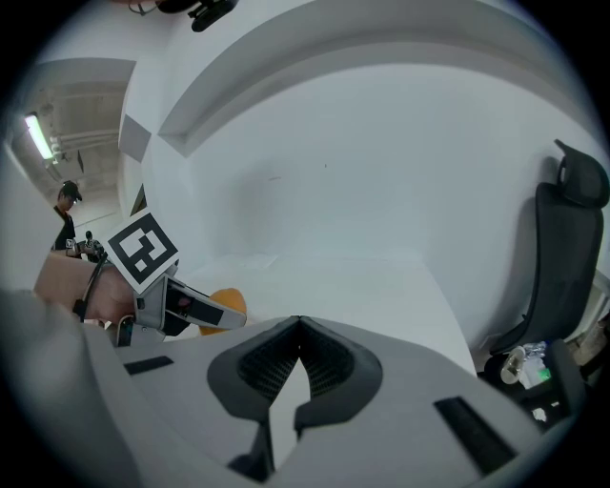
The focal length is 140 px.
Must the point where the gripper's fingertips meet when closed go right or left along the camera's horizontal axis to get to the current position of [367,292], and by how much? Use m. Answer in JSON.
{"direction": "right", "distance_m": 0.144}

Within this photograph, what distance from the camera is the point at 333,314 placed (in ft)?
0.838

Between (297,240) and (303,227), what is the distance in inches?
2.13

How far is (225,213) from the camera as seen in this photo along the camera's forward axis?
0.600 meters

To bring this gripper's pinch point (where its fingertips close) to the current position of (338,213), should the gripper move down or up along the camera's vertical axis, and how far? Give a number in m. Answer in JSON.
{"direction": "up", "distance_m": 0.141}

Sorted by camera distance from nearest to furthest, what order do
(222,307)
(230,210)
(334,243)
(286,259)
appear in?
(222,307) < (334,243) < (286,259) < (230,210)

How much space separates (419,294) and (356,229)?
9.17 inches

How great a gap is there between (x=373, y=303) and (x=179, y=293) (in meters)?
0.307

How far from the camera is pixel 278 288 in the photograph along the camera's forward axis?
0.362 meters

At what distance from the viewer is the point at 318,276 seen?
15.00 inches

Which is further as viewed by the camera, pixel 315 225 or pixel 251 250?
pixel 251 250

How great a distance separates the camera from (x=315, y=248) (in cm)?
47.8

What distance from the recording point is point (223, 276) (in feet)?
1.500

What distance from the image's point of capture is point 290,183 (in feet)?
1.425

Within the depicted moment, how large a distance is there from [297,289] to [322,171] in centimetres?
32.9

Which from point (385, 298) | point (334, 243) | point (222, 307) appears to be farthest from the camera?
point (334, 243)

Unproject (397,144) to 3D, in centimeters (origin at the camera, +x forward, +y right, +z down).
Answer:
(28.2, 23.4, -25.1)

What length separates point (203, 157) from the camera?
1.798 feet

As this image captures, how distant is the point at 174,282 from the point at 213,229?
66.8 centimetres

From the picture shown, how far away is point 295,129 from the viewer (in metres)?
0.364

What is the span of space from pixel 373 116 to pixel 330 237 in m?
0.363

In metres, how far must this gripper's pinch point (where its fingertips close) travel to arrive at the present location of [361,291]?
0.239

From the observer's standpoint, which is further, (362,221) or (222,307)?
(362,221)

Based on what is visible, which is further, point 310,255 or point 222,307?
point 310,255

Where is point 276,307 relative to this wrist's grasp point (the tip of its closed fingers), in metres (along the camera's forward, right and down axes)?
(0.189, -0.054, 0.085)

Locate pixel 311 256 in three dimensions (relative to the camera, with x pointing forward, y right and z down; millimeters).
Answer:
(494, 22, 44)

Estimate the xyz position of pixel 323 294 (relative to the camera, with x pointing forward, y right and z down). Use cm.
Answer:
(31.5, 4.2, 11.3)
